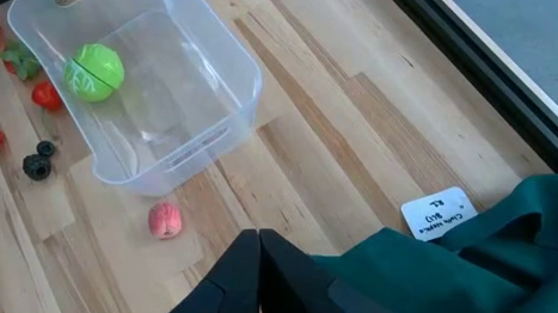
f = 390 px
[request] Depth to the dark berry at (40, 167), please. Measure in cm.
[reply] 36.1
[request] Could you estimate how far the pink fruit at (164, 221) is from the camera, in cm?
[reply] 32.8
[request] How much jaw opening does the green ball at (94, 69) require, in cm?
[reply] 5.4
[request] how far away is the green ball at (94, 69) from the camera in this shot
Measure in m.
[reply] 0.356
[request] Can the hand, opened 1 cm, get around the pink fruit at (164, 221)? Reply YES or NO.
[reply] NO
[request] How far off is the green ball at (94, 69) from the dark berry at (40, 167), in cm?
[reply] 10.4
